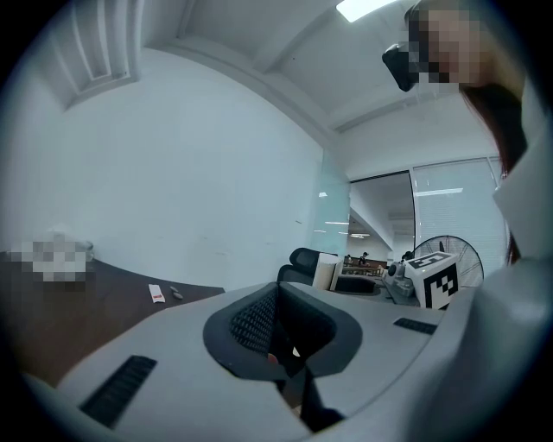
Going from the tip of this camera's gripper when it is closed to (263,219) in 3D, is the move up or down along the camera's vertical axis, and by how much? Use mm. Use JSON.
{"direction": "up", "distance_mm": 61}

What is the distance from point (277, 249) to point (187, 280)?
0.786 m

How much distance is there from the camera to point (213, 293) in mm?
738

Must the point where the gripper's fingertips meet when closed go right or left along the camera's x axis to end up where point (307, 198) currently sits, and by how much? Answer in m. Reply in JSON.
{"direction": "right", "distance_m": 0.328}

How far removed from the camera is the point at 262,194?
1.137 meters

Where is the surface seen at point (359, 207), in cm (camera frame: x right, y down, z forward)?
(196.6, -31.3, 285.4)

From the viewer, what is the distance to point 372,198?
3236 millimetres

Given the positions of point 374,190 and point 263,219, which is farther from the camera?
point 374,190

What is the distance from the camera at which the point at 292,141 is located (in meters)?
1.411

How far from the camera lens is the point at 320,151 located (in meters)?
1.746

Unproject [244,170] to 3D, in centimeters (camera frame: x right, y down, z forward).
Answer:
(-28.8, -42.2, 103.9)

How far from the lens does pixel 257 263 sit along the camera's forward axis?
107.3cm

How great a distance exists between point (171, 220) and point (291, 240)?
1048mm

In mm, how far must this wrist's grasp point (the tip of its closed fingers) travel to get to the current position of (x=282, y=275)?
1056

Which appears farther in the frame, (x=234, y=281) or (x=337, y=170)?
(x=337, y=170)

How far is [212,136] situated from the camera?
0.881 metres

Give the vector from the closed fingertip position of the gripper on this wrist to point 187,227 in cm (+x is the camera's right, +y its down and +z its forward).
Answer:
(-61.3, -0.7, 66.2)

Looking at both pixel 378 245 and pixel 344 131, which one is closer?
pixel 344 131

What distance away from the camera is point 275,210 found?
121.3cm

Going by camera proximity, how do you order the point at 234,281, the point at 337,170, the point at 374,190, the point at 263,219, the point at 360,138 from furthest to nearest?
the point at 374,190 → the point at 360,138 → the point at 337,170 → the point at 263,219 → the point at 234,281

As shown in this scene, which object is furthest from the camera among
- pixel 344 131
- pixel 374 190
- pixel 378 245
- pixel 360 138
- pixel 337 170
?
pixel 378 245

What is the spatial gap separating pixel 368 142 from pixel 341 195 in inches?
58.31

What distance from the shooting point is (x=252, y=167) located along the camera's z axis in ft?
3.576

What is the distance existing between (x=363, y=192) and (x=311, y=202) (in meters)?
2.273

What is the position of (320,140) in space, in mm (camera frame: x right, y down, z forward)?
(797, -1539, 2207)

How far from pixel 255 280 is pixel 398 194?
13.992 feet

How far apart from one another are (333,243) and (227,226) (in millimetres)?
1426
